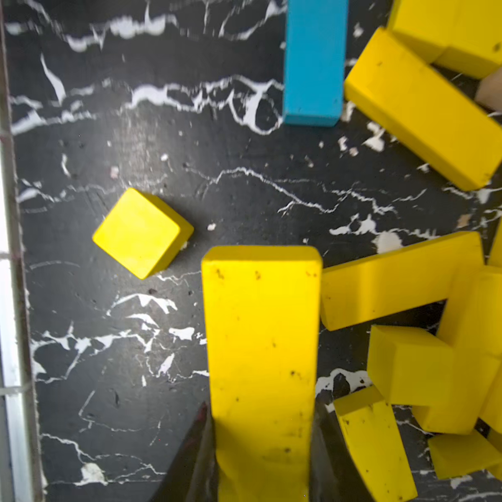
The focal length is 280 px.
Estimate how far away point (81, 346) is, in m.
0.163
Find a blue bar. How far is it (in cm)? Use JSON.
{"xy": [316, 18], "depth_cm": 13.6}
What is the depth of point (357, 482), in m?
0.065
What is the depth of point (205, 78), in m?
0.152
